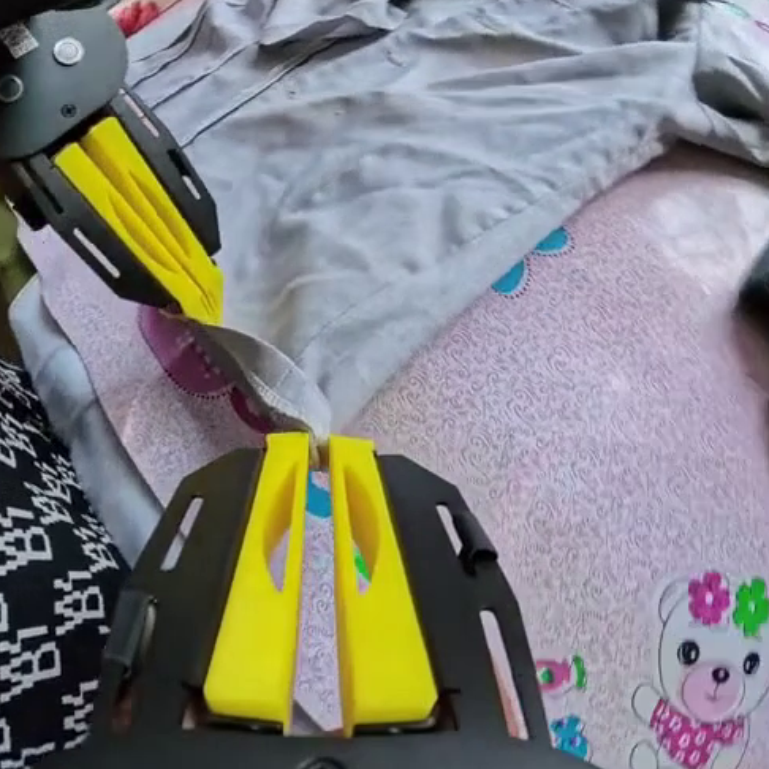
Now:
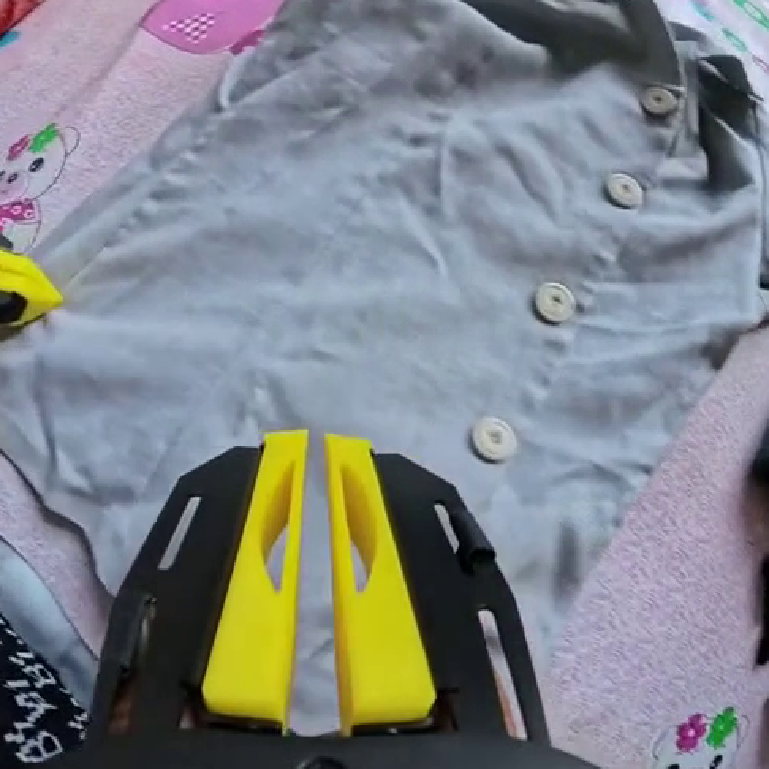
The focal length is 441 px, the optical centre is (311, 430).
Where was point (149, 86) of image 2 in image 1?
[229, 63]
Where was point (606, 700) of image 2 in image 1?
[585, 509]
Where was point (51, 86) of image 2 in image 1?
[159, 68]
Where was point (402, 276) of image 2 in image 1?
[382, 144]
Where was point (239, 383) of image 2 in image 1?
[254, 210]
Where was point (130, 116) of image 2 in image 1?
[213, 81]
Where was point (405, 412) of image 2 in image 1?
[371, 218]
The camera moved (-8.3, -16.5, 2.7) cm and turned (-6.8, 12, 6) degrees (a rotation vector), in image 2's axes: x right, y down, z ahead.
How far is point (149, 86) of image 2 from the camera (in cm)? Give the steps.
Match in image 1: (229, 63)
Lens distortion: too large to triangulate
Depth by eye ~ 30.0 cm
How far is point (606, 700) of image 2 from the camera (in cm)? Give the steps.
Match in image 1: (585, 509)
Lens distortion: too large to triangulate
Depth by eye ~ 20.9 cm
